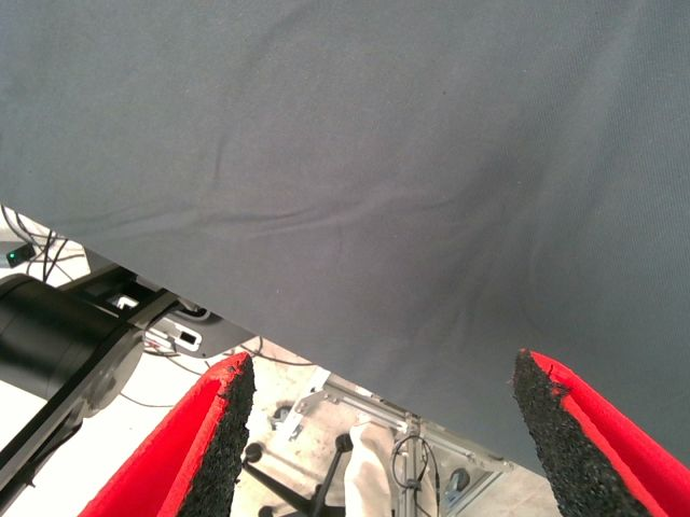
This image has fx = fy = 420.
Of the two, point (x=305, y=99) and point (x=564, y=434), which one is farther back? Point (x=305, y=99)
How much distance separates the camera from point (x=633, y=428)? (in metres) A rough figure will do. 0.07m
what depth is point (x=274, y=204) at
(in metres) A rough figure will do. 0.23m
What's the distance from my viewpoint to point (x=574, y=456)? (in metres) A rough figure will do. 0.07m
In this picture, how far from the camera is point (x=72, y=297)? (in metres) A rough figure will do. 0.55m
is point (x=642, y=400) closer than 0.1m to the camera No
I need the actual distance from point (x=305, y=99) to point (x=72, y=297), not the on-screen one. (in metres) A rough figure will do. 0.51m
